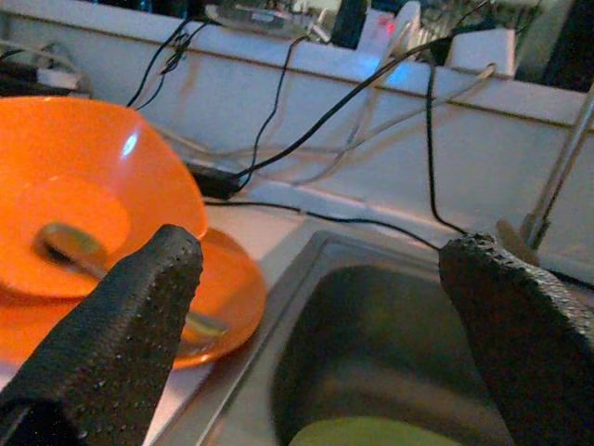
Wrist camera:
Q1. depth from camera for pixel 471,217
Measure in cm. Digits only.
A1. 50.1

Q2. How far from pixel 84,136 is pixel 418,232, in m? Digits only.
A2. 0.423

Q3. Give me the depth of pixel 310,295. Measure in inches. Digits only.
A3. 14.2

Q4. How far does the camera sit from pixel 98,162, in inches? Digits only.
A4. 13.7

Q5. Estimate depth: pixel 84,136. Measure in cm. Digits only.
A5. 33.9

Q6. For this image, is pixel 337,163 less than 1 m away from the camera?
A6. yes

